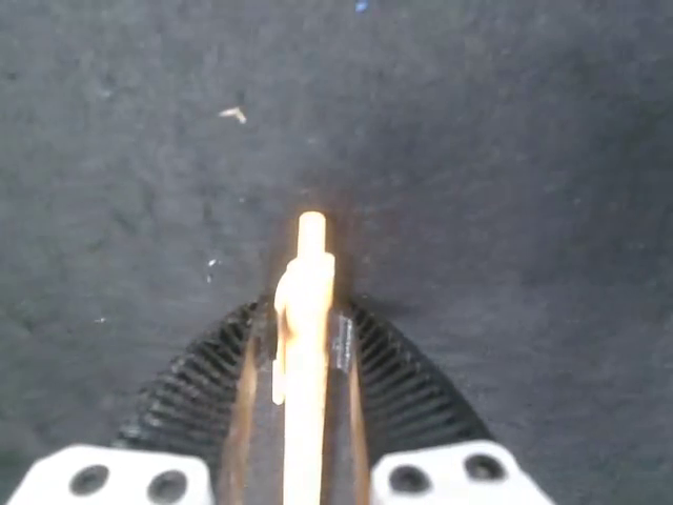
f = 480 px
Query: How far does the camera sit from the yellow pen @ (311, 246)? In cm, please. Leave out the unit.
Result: 10.9
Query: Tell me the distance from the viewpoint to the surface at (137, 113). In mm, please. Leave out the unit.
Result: 101
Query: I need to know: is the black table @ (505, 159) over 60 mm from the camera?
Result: yep
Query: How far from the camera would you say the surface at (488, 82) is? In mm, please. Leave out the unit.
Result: 93
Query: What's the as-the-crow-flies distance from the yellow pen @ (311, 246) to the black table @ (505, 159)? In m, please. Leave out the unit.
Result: 0.046
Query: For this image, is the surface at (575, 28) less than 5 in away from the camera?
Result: yep
